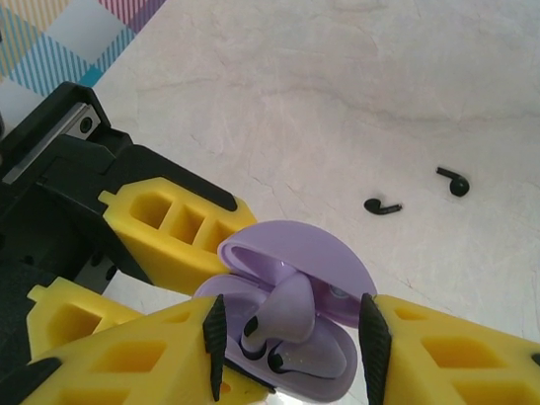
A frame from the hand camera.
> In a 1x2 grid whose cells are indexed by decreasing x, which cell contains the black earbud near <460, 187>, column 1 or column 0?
column 0
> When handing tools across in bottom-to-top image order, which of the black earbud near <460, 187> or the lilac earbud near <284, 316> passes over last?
the black earbud
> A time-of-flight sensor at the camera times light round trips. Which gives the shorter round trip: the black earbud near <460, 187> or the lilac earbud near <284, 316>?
the lilac earbud
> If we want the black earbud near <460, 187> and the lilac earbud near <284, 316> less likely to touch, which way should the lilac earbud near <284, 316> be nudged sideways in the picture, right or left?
left
